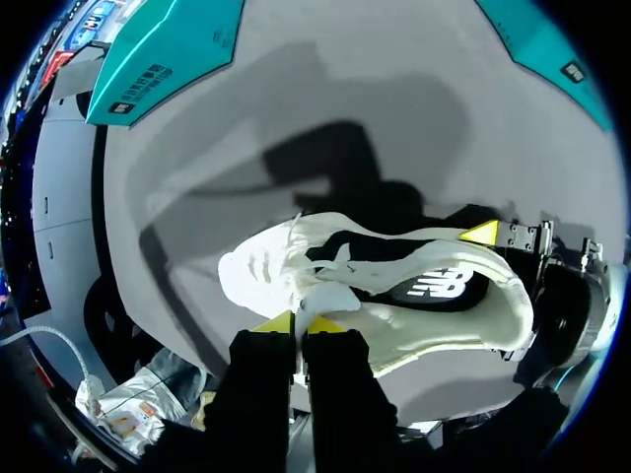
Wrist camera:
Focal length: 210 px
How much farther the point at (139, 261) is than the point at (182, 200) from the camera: ten centimetres.
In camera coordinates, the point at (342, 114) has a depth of nineteen centimetres.
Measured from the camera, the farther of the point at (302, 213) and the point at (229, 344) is the point at (229, 344).
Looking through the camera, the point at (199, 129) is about twenty-five centimetres away.
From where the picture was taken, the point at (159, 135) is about twenty-nine centimetres away.
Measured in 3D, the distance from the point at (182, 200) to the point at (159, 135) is sixteen centimetres.
